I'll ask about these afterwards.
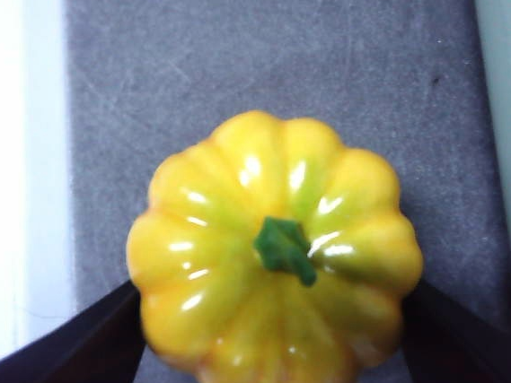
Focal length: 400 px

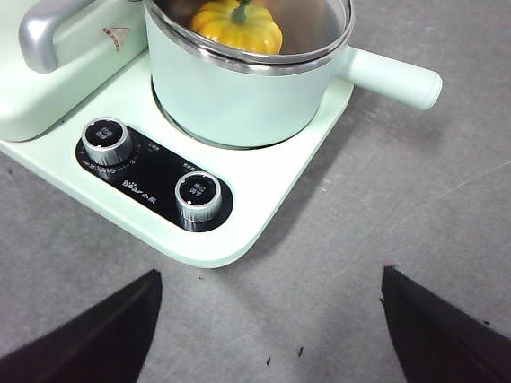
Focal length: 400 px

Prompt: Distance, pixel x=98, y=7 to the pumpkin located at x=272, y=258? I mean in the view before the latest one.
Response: Around 0.129 metres, point to point.

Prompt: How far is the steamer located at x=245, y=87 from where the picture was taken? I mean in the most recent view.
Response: Somewhere near 0.274 metres.

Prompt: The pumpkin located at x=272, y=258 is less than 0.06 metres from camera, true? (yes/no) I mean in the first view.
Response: no

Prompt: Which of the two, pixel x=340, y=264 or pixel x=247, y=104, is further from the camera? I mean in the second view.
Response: Pixel x=340, y=264 is the farther one.

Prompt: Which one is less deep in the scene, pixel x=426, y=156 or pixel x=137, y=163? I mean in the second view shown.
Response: Pixel x=137, y=163, I think.

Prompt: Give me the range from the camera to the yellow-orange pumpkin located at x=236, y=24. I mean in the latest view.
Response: Roughly 0.337 metres from the viewpoint.

